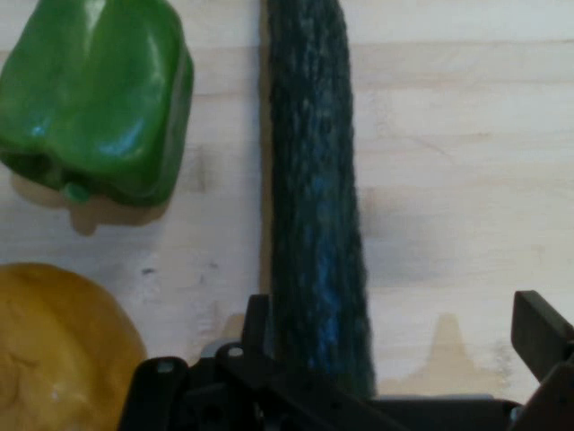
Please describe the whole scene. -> A long dark green cucumber lies on a pale wooden surface, with a glossy green bell pepper at the upper left and a rounded yellow-orange item at the lower left. The black fingers of a gripper are visible along the bottom and at the lower right. The right side of the surface is otherwise mostly bare.
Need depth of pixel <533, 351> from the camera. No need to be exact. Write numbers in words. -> six inches
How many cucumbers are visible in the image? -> One cucumber.
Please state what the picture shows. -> The picture shows a green bell pepper, a long dark green cucumber and a rounded yellow-orange item on a light wooden surface, with black gripper parts at the bottom.
